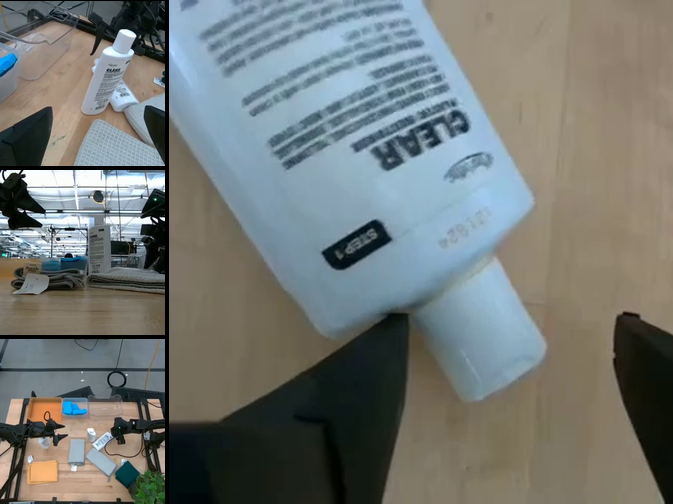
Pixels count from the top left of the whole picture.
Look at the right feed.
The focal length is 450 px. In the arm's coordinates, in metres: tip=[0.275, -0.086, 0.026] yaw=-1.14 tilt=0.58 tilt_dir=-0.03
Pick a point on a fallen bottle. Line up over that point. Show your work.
Fallen bottle: at (325, 154)
Going straight down, the gripper lands at: (512, 333)
Offset right in the image ≈ -0.045 m
Offset up in the image ≈ 0.034 m
Image right, in the arm's axes = (cos(yaw), sin(yaw)) = (cos(-1.14), sin(-1.14)) = (0.418, -0.909)
Image up, in the arm's axes = (-sin(yaw), cos(yaw)) = (0.909, 0.418)
Move = offset right × image right + offset up × image up = -0.045 × (0.418, -0.909) + 0.034 × (0.909, 0.418) = (0.012, 0.055) m
Goal = tip + move = (0.275, -0.086) + (0.012, 0.055) = (0.287, -0.031) m
Length of the move = √(0.012² + 0.055²) = 0.056 m
Lined up to begin with (within 0.02 m)? 0.056 ≥ 0.02, so no
